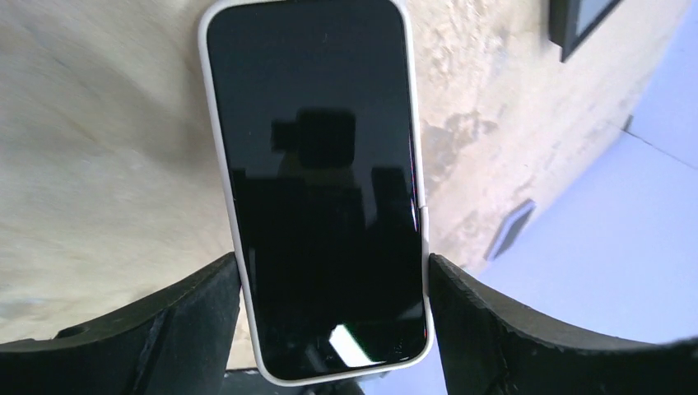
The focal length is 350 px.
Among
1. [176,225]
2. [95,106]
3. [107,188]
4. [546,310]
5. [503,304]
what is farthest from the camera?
[546,310]

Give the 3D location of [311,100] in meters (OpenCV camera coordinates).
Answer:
(-0.015, -0.034, 0.122)

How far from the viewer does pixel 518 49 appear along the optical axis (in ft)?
0.895

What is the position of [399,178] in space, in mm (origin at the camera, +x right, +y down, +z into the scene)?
(17, -8, 133)

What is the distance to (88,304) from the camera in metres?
0.175

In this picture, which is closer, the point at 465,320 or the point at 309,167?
the point at 465,320

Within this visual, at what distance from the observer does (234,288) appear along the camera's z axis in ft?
0.426

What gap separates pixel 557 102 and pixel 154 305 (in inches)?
17.43

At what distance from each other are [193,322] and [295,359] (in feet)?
0.186

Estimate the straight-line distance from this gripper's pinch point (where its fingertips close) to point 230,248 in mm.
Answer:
94

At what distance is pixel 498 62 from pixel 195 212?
0.775ft

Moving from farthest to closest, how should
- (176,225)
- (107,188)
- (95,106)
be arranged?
(176,225) > (107,188) > (95,106)

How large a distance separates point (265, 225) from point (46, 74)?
82 millimetres

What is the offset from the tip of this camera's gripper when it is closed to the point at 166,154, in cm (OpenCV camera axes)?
(-7.2, -4.4, 0.2)

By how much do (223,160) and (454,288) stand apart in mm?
86

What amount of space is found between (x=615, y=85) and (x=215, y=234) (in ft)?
1.888

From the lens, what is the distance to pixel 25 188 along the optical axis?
0.410ft

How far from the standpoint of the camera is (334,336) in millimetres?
140

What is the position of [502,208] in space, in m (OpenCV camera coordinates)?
(0.231, 0.012, 0.551)

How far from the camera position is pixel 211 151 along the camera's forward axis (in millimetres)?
163

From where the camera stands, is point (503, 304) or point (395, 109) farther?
point (395, 109)

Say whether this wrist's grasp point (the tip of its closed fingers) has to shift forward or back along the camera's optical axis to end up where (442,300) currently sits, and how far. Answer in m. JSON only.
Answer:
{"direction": "back", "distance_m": 0.030}

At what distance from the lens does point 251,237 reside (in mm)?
128

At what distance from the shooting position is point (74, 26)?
4.15 inches

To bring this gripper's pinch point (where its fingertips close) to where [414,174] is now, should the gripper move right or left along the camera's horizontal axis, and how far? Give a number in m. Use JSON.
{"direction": "right", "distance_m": 0.031}

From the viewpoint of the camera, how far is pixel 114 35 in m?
0.113

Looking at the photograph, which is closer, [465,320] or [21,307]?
[465,320]
